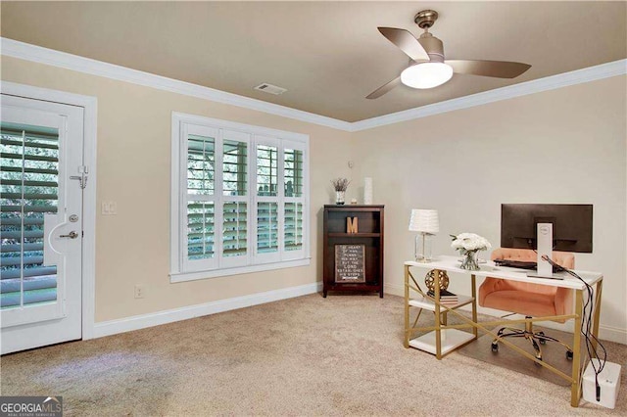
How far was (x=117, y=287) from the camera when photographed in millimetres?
3268

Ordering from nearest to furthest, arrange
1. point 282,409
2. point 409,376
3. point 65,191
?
1. point 282,409
2. point 409,376
3. point 65,191

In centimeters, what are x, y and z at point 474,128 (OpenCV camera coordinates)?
(185, -91, 405)

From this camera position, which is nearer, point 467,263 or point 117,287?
point 467,263

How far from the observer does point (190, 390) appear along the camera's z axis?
89.2 inches

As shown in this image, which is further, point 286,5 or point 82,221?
point 82,221

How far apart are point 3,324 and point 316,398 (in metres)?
2.47

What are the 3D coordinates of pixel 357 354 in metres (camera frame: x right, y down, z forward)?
(0.35, 1.16, 2.81)

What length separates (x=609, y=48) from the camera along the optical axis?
2820mm

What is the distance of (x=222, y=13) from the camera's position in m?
2.32

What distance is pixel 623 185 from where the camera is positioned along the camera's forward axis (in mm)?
3102

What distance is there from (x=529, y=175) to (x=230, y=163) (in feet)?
10.5

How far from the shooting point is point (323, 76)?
343 cm

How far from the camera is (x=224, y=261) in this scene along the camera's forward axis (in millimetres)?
3971

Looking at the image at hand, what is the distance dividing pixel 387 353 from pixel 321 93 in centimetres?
273

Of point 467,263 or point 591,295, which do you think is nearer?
point 591,295

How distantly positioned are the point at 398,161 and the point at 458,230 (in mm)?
1238

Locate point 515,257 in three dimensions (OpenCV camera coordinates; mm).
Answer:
(1806, 442, 3154)

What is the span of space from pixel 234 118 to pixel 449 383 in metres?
3.34

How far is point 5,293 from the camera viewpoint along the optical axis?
106 inches

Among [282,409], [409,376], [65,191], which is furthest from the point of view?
[65,191]

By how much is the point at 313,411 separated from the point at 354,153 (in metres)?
3.91

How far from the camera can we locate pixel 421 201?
14.9 feet
